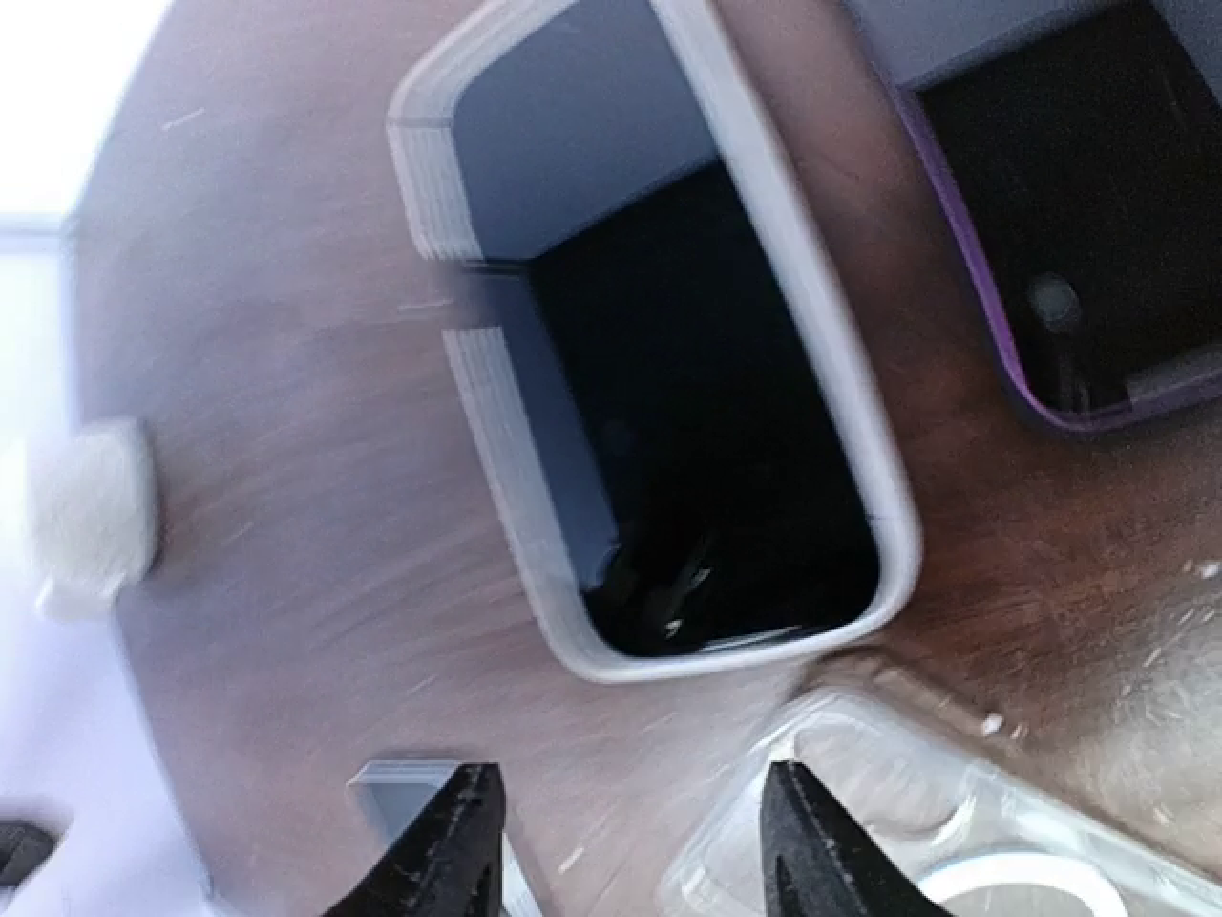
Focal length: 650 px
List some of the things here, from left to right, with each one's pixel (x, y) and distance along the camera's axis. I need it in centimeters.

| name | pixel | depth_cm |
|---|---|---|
| white object | [90, 509] | 28.5 |
| gray metal object | [392, 793] | 19.9 |
| white object | [421, 115] | 16.6 |
| clear plastic container | [927, 774] | 10.7 |
| white object | [1077, 879] | 8.9 |

